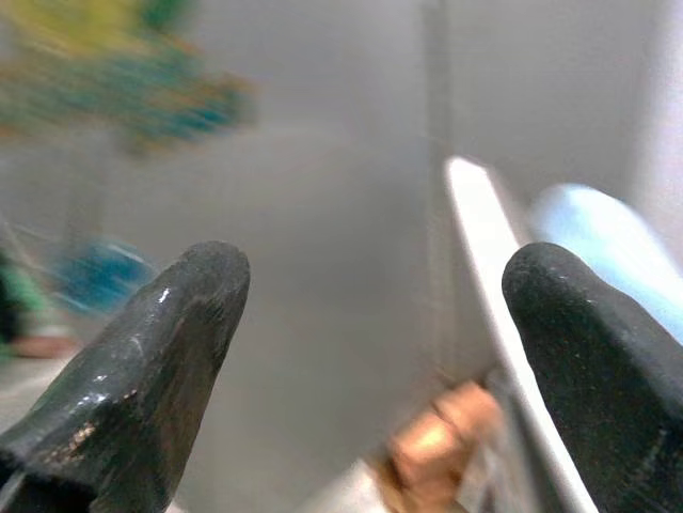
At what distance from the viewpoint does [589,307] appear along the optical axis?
0.072 meters

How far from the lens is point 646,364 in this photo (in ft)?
0.199

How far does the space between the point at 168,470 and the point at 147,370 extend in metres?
0.020

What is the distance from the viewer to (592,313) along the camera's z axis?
2.80 inches

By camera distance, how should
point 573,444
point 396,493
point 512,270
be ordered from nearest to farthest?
point 573,444 < point 512,270 < point 396,493

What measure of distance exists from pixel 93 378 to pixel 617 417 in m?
0.076

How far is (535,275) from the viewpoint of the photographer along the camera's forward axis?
0.088m

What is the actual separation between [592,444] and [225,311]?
70 mm

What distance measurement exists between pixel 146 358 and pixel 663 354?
73 millimetres

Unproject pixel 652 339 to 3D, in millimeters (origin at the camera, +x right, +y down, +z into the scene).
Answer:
(46, 13, 64)

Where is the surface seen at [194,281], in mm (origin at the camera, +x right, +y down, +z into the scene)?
(-26, 5, 77)

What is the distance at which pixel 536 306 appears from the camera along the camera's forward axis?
88 mm

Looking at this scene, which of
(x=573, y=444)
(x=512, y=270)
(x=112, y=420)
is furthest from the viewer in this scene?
(x=512, y=270)

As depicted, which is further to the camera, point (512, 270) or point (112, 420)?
point (512, 270)

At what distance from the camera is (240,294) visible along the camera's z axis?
0.319 ft

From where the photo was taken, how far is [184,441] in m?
0.073

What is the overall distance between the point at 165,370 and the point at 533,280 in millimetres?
71

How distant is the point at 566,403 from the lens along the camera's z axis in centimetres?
7.9

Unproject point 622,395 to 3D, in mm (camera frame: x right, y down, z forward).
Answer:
(42, 21, 64)

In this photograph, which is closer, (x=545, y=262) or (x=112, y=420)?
(x=112, y=420)

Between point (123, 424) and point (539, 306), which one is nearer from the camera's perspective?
point (123, 424)

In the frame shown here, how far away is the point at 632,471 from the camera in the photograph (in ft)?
0.206

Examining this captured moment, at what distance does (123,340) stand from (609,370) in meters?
0.073
